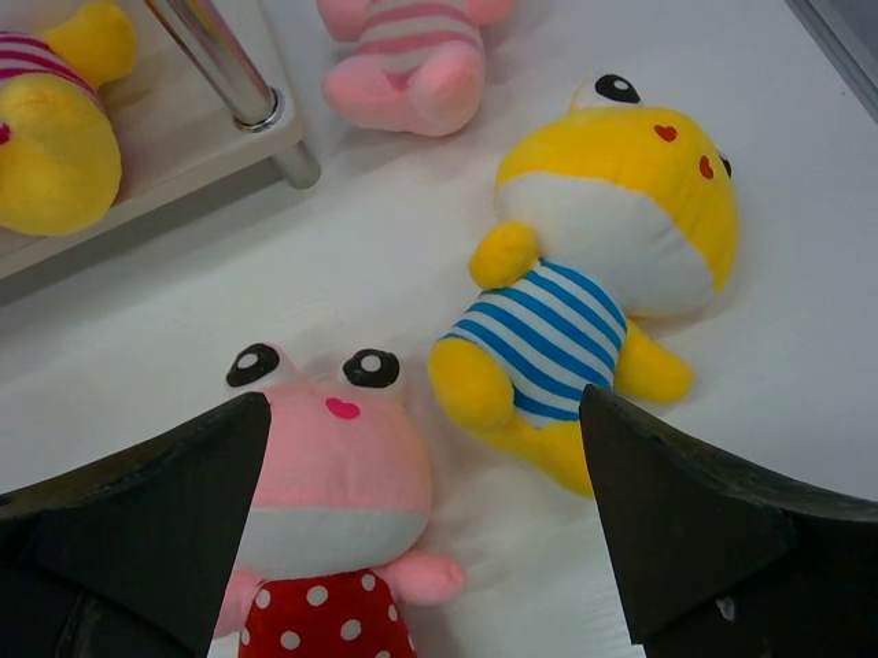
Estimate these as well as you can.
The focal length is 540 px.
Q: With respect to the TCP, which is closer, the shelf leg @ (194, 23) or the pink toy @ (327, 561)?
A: The pink toy.
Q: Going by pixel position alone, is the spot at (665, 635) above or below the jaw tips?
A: Below.
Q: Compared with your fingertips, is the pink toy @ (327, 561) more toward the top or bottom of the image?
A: Bottom.
